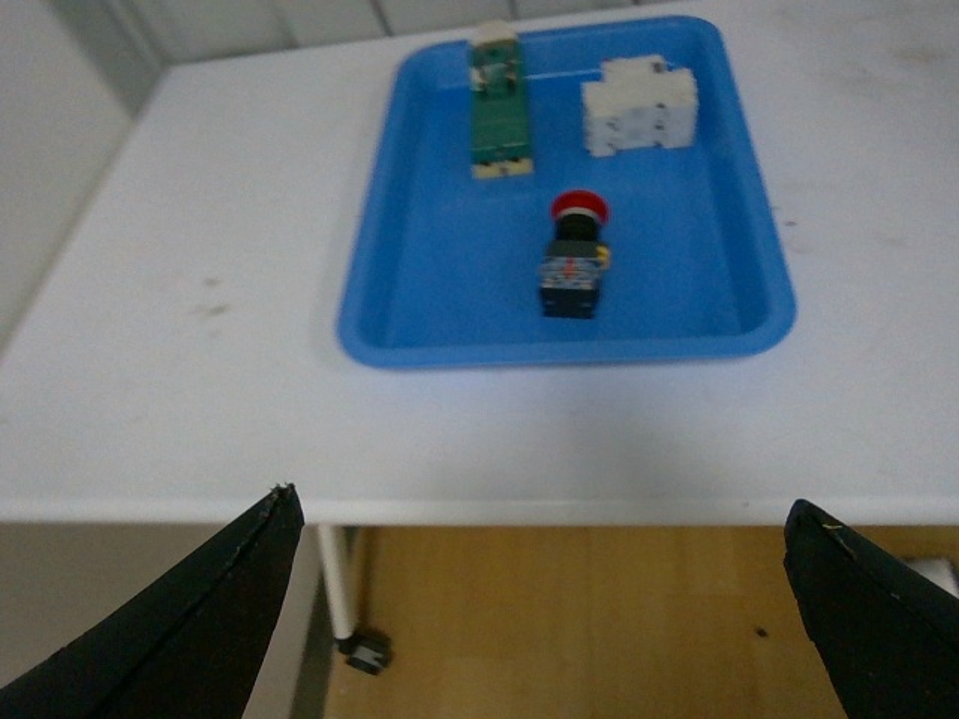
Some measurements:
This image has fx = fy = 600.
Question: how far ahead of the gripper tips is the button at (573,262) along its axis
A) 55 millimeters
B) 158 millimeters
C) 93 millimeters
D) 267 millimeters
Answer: D

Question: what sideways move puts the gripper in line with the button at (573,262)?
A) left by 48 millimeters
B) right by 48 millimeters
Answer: B

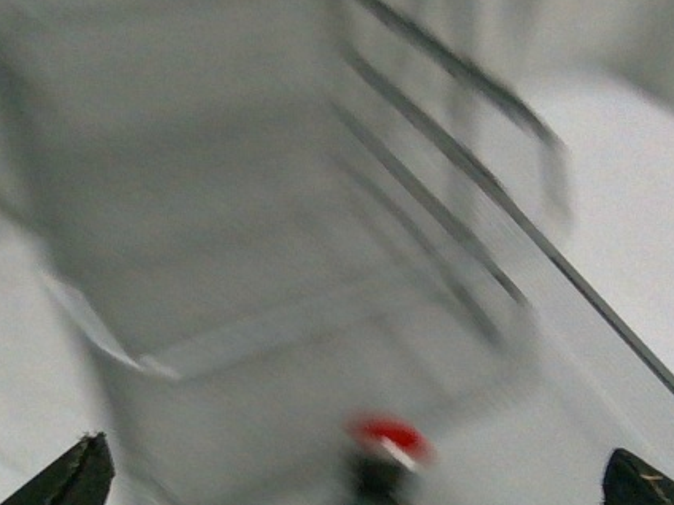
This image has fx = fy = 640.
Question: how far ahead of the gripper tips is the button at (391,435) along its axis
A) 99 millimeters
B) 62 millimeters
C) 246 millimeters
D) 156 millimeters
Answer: D

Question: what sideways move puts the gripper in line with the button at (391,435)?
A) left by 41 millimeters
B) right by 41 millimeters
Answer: B

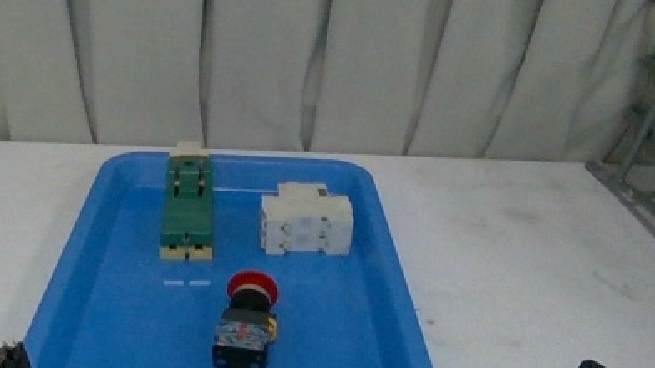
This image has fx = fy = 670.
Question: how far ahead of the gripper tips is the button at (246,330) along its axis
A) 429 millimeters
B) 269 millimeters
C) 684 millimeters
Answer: B

